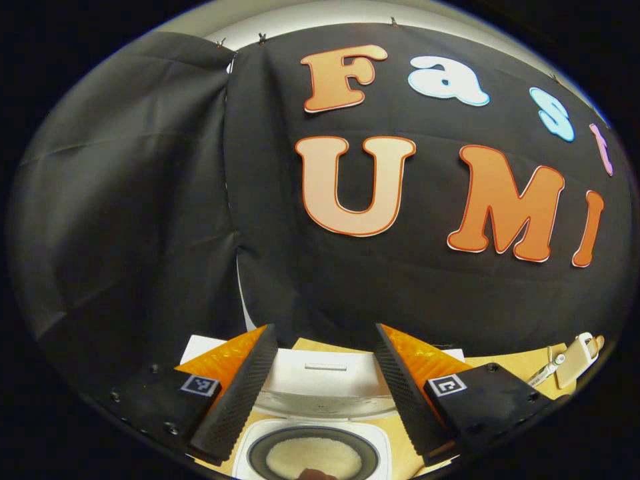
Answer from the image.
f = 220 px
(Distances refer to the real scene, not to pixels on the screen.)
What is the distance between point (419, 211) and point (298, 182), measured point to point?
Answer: 0.367 metres or so.
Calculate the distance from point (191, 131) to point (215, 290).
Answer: It comes to 0.682 metres.
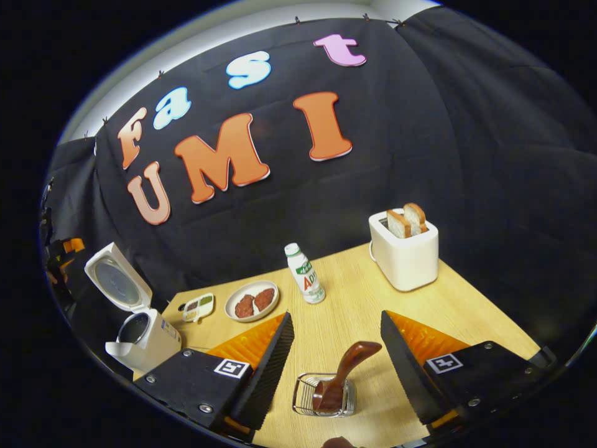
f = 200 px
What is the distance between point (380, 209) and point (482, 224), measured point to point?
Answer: 0.469 metres or so.
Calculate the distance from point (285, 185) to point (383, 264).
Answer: It comes to 0.452 metres.
